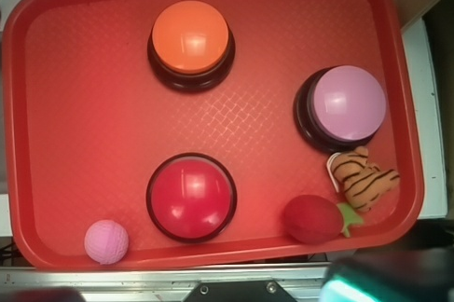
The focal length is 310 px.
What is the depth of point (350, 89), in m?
0.281
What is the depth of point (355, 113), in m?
0.280
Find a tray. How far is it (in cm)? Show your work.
Location: (104, 145)
Endpoints: (7, 134), (411, 96)
Size in pixels = sqrt((411 - 7)**2 + (134 - 96)**2) = 406 px
Physical size ~ 41.2 cm
Distance from the camera = focal length * physical size / size in pixels = 310 * 41.2 / 406 = 31.5 cm
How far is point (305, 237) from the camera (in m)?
0.277
